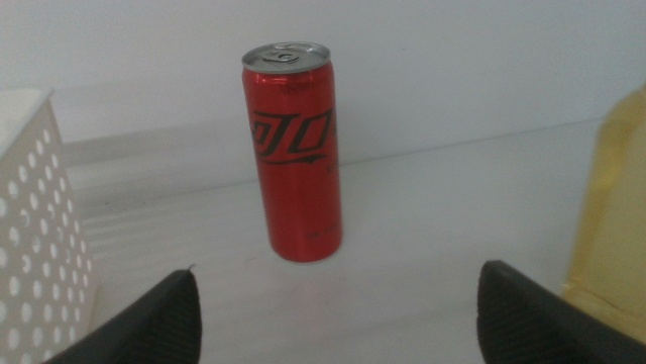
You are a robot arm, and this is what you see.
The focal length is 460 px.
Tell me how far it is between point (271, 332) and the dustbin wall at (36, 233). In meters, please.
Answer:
0.141m.
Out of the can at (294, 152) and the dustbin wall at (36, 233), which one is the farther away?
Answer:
The can.
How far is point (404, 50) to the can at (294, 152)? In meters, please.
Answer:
0.201m.
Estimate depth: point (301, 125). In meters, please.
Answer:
0.260m.
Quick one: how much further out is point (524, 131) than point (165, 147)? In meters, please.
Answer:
0.067m.
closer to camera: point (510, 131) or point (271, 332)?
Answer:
Point (271, 332).
